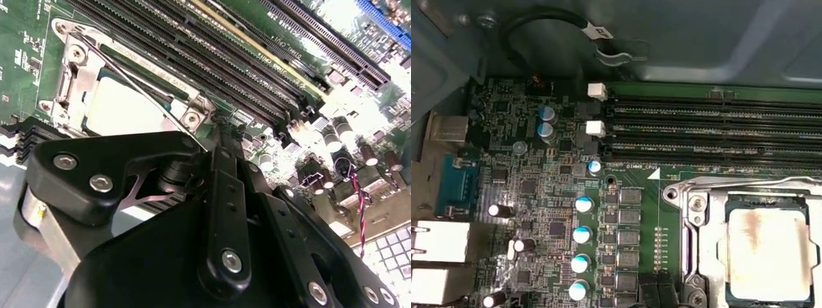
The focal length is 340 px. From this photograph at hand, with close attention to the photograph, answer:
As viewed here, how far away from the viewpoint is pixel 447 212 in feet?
0.553

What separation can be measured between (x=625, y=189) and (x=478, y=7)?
0.334 feet

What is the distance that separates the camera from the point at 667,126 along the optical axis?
7.08 inches

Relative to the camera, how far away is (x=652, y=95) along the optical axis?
0.608 feet

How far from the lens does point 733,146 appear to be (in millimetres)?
176

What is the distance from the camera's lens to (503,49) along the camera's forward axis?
0.146m

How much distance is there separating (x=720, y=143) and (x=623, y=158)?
2.05 inches

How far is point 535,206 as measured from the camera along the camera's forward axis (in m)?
0.174

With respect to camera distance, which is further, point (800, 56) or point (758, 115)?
point (758, 115)

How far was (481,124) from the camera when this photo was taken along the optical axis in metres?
0.185

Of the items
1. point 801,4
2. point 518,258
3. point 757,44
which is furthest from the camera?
point 518,258

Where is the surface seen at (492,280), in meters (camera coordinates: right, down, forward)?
(-0.061, 0.062, 0.167)

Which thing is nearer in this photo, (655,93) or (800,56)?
(800,56)

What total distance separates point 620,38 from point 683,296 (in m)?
0.124

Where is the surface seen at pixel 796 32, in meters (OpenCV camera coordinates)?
(0.076, -0.051, 0.137)

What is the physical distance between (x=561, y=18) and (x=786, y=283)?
0.514 feet

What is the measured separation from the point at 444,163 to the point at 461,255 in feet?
0.165

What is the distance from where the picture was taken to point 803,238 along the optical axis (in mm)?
158

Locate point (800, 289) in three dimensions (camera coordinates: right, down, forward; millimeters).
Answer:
(88, 65, 153)

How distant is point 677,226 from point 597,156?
5.4 cm

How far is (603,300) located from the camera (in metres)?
0.163

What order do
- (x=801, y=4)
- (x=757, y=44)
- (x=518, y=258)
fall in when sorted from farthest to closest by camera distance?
(x=518, y=258) > (x=757, y=44) > (x=801, y=4)

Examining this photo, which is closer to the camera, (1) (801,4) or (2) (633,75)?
(1) (801,4)
